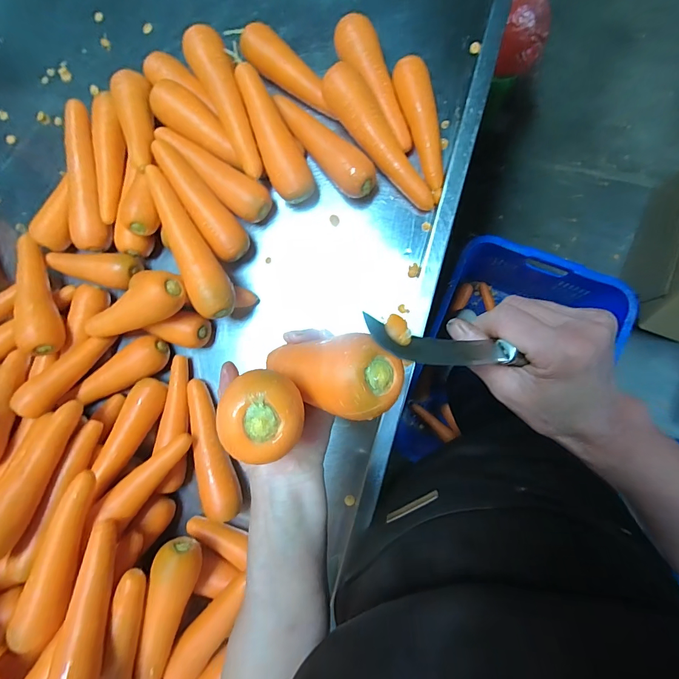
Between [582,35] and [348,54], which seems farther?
[582,35]

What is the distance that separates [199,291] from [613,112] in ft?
5.452

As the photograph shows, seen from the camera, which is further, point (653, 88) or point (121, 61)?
point (653, 88)

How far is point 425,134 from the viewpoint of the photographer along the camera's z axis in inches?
19.15

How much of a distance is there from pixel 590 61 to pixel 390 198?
1.481 meters

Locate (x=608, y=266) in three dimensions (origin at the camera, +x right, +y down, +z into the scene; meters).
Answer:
(0.853, -0.231, 1.191)

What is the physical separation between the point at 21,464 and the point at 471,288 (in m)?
1.135

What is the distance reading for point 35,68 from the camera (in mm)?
660

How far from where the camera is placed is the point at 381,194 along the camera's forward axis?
511 mm

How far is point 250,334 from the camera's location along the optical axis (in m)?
0.535

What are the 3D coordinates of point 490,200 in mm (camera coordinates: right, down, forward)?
(499, -459, 1245)

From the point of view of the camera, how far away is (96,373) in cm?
52.7

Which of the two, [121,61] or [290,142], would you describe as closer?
[290,142]

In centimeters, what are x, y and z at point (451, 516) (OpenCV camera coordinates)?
(10.6, 16.8, 35.7)

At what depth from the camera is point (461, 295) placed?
1.199 metres

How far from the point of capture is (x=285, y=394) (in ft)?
0.704

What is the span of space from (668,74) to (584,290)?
922 millimetres

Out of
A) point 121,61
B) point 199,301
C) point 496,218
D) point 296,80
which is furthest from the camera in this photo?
point 496,218

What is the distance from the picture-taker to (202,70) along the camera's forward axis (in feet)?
1.626

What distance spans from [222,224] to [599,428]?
46.0 centimetres

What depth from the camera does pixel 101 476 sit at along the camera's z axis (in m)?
0.463

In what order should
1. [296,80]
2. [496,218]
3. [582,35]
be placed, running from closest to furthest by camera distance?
[296,80]
[496,218]
[582,35]

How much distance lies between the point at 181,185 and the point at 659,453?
562mm
